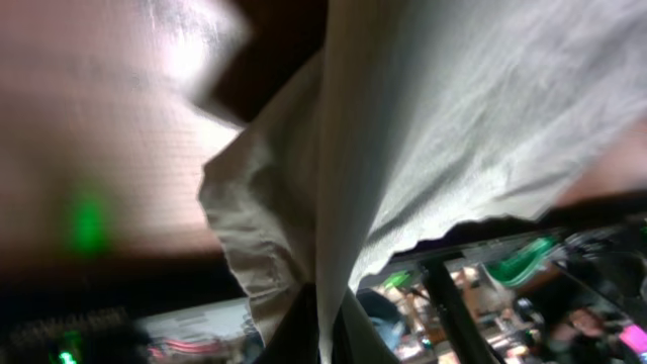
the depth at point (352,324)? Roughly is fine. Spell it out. Seven centimetres.
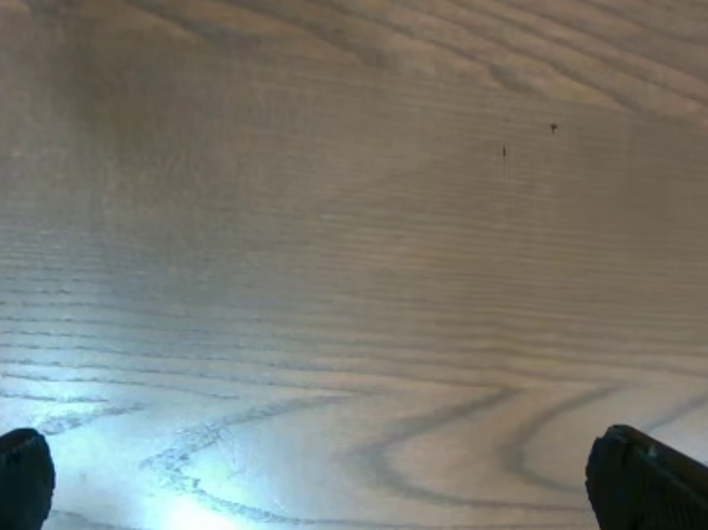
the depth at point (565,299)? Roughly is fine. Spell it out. Thirty-eight centimetres.
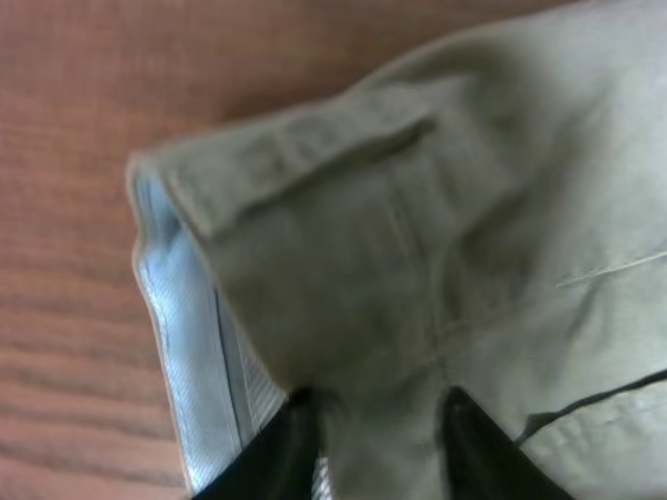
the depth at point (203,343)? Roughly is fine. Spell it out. Eleven centimetres.
